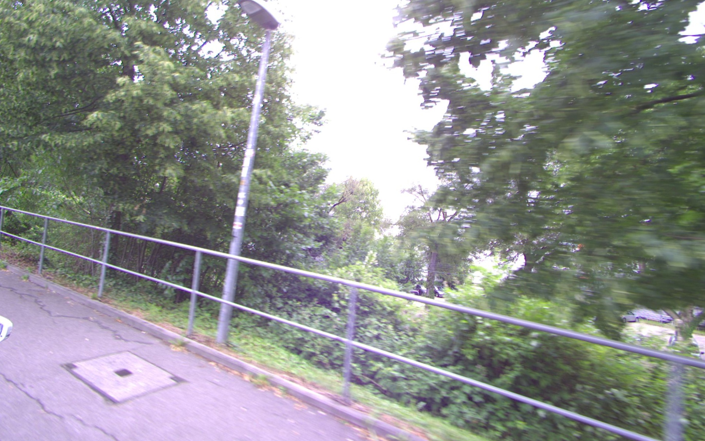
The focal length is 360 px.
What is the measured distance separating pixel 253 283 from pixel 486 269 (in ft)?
15.3

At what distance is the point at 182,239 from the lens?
7858 mm

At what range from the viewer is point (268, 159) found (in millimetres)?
7383

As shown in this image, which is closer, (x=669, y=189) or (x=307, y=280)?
(x=669, y=189)

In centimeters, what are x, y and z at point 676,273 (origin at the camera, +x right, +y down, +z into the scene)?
(173, 27, 193)

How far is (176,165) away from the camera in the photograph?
470 centimetres

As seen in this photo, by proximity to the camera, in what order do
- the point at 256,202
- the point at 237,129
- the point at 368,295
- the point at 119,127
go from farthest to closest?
the point at 368,295
the point at 237,129
the point at 256,202
the point at 119,127

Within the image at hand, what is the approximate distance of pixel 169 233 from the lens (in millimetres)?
5224

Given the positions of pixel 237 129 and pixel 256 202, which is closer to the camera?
pixel 256 202

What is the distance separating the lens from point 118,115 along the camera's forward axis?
4.52m

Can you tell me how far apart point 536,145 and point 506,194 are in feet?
2.23

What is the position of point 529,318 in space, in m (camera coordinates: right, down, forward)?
(2.70, 1.44, 5.49)

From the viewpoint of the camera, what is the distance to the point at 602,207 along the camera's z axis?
2.38 meters

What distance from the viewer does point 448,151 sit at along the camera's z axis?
3.16m

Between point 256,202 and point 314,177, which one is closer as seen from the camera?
point 256,202

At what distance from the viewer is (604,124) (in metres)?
1.94

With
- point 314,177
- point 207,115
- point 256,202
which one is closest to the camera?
point 207,115

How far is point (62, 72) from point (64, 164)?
3.83 m

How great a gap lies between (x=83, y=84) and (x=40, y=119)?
53.4 inches

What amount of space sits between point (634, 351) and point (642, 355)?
0.15m

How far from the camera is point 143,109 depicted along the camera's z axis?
171 inches

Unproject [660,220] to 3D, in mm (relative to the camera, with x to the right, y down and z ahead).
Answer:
(1818, 3, 2142)

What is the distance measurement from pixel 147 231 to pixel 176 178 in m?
1.81
